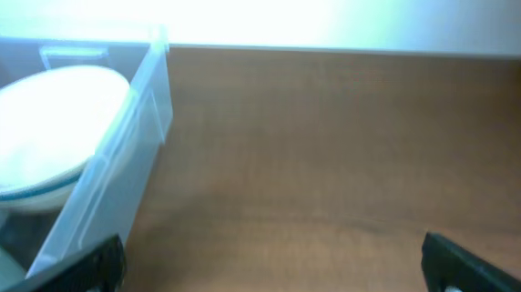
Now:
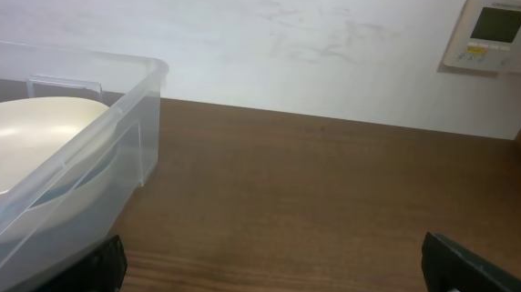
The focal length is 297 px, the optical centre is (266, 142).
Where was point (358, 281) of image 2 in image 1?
[354, 213]
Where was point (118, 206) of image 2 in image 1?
[148, 164]
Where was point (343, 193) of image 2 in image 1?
[345, 133]
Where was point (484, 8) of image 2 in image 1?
out of view
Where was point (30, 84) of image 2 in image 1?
[44, 57]
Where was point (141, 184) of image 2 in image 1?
[163, 141]
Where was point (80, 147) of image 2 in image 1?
[112, 137]
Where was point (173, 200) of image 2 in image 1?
[193, 153]
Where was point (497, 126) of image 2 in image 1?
[510, 45]
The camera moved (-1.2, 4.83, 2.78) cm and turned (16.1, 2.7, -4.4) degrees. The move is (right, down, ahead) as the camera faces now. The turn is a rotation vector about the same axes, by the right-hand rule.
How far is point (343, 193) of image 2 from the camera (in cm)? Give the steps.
Match in image 1: (345, 133)
Lens distortion: small
With the camera's turn undone = (345, 133) rotated by (-16.1, -2.7, 4.4) degrees = (330, 223)
Shift in y = 223 − 193 = 30 px
Pixels from centre = 223 − 142 = 81 px
Depth = (focal length × move down − pixels from centre × move ahead) ÷ shift = (297 × 4.83 − 81 × 2.78) ÷ 30 = (1434.51 − 225.18) ÷ 30 = 1209.33 ÷ 30 = 40.3 cm
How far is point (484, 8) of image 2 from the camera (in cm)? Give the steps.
Match in image 1: out of view, so can't triangulate
Depth by eye ≈ 49.8 cm
